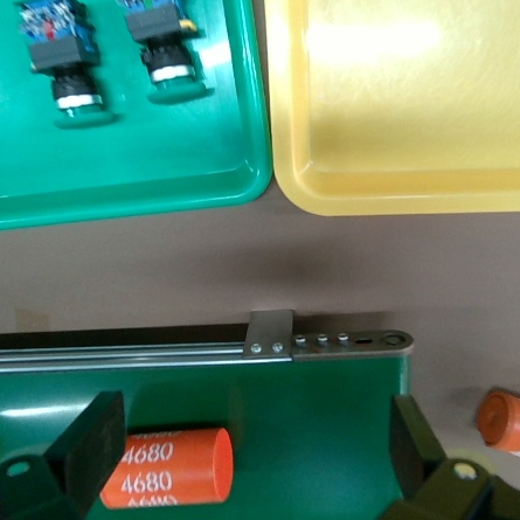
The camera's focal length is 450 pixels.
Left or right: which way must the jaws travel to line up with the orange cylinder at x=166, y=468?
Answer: left
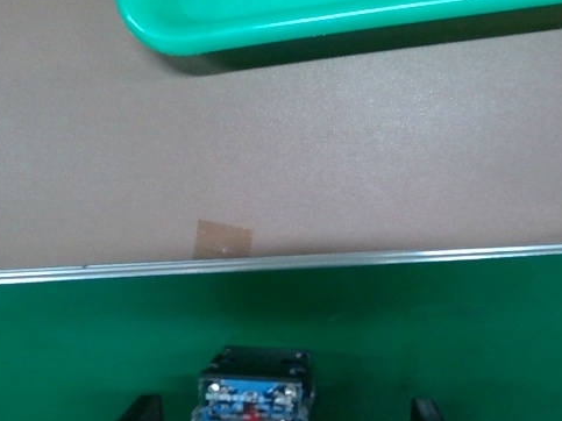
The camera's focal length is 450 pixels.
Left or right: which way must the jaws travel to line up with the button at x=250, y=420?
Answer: left
